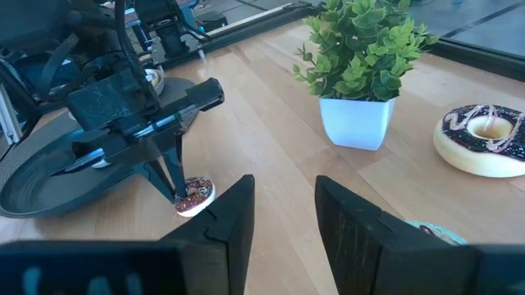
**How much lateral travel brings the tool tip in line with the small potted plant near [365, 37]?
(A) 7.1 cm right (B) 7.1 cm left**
(A)

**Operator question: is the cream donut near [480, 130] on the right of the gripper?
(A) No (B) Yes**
(B)

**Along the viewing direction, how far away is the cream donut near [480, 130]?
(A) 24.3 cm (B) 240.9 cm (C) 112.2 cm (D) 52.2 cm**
(A)

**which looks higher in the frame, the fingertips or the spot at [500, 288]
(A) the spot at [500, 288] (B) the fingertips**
(B)

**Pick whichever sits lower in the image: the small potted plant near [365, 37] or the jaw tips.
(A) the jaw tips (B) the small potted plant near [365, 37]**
(A)

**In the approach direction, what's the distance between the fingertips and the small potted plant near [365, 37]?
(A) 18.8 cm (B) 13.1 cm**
(B)

